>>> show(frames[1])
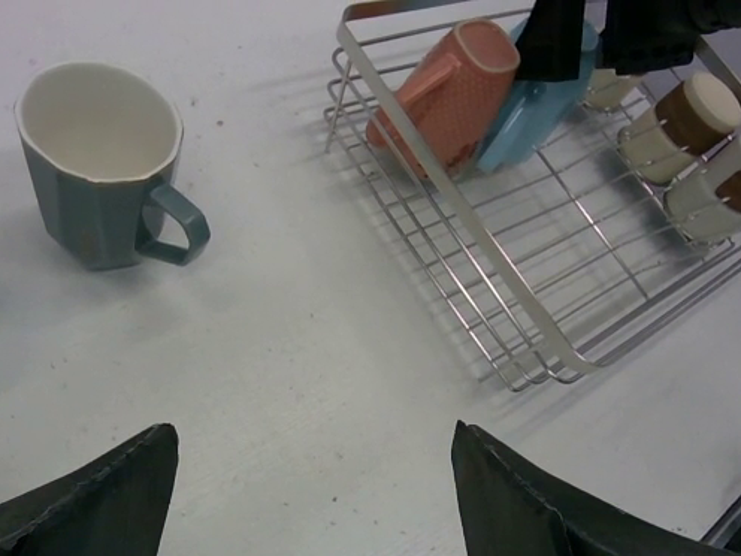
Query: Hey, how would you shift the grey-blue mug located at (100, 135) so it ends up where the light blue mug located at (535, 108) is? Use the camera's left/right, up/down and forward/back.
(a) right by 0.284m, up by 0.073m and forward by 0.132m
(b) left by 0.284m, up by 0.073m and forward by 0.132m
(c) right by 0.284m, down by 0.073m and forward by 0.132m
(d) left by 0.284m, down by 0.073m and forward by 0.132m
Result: (a) right by 0.284m, up by 0.073m and forward by 0.132m
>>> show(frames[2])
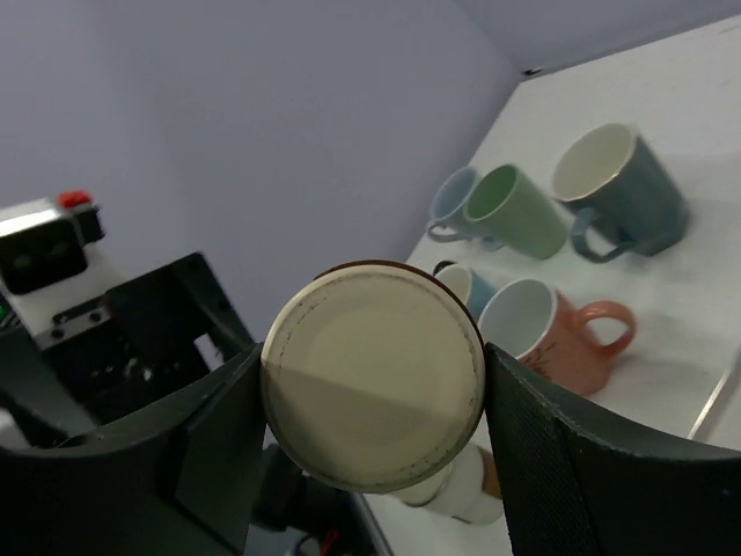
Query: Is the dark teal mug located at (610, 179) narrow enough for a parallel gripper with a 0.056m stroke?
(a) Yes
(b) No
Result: (b) No
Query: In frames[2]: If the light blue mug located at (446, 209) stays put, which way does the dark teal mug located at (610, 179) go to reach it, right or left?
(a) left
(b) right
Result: (a) left
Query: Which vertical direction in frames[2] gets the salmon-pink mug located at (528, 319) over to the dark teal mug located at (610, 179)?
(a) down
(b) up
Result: (b) up
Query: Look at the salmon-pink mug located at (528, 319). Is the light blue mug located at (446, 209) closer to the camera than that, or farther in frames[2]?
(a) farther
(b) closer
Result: (a) farther
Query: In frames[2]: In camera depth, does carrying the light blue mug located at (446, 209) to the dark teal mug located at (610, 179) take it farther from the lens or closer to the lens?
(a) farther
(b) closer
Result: (b) closer
